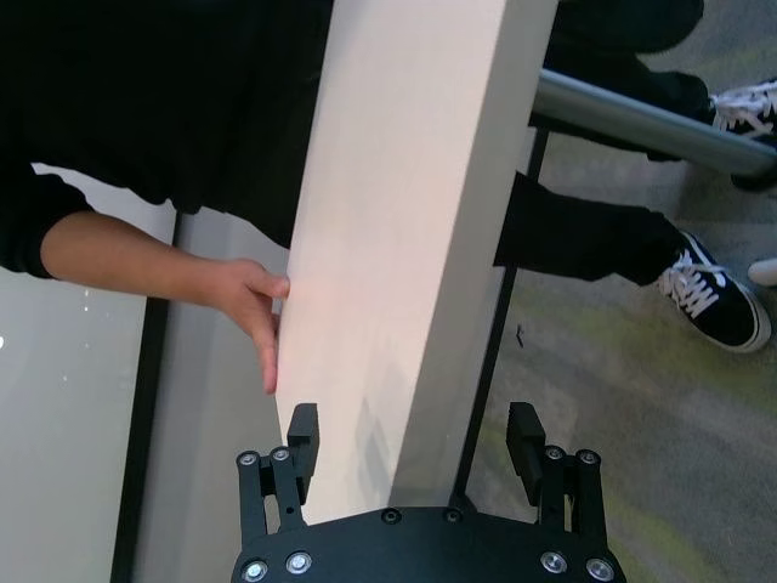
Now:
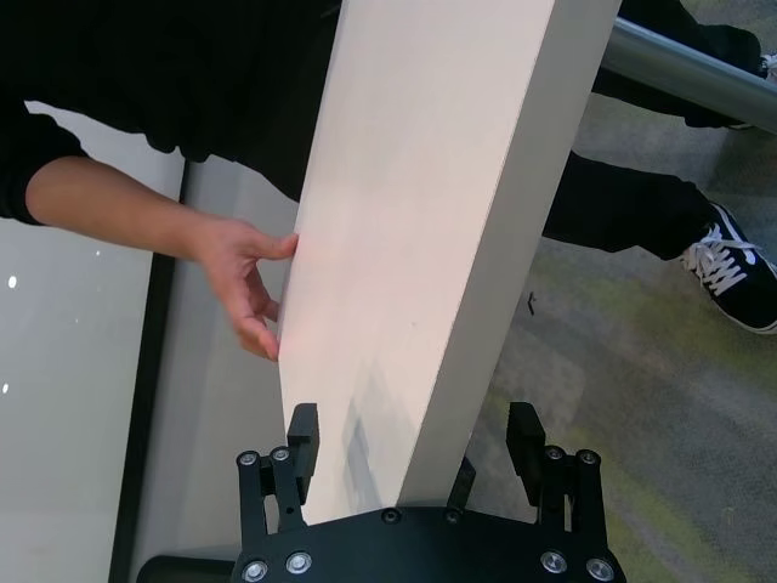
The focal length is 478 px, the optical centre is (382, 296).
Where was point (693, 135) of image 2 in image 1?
[657, 169]
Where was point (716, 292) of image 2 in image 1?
[693, 314]
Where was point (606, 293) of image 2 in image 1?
[590, 321]
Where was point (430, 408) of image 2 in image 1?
[412, 415]
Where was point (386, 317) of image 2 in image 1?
[373, 343]
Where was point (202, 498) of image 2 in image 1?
[198, 554]
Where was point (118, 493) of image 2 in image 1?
[111, 554]
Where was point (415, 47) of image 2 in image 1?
[387, 113]
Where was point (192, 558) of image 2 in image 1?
out of view
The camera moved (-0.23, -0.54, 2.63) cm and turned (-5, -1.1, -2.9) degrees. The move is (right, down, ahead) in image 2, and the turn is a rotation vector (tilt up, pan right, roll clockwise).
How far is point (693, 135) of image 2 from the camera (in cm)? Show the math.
Same point in image 1: (657, 169)
Lens distortion: small
With the camera's turn undone = (657, 169) rotated by (5, 1.1, 2.9) degrees = (684, 136)
Parallax in x = 684 - 693 = -9 px, too small to triangulate
Depth by eye ~ 97.3 cm
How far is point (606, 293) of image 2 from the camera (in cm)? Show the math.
Same point in image 1: (590, 321)
Lens distortion: small
With the camera's turn undone = (590, 321) rotated by (5, 1.1, 2.9) degrees = (600, 290)
Parallax in x = 600 - 606 = -6 px, too small to triangulate
Depth by eye ~ 113.2 cm
